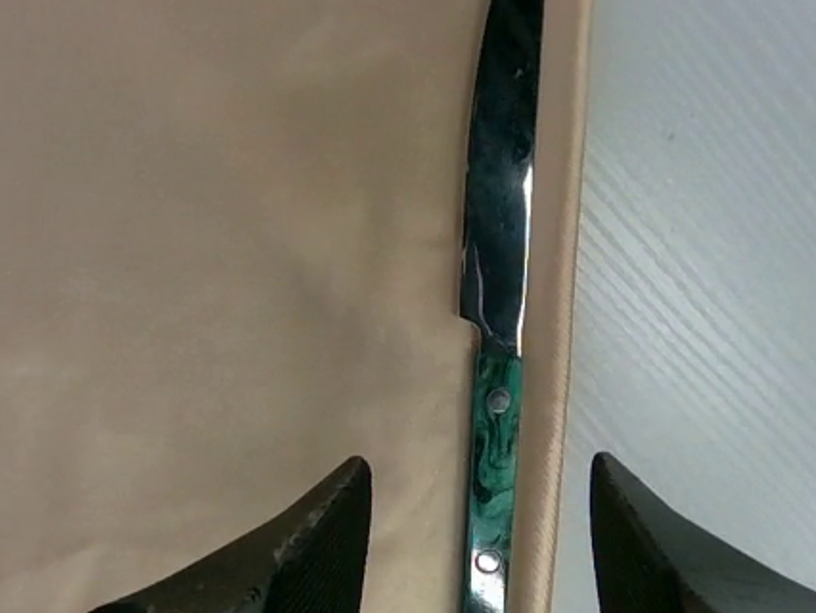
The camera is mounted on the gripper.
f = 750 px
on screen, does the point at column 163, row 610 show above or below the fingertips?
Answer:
below
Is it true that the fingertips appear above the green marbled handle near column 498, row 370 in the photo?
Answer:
no
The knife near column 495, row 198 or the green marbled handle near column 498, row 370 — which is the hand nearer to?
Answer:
the green marbled handle
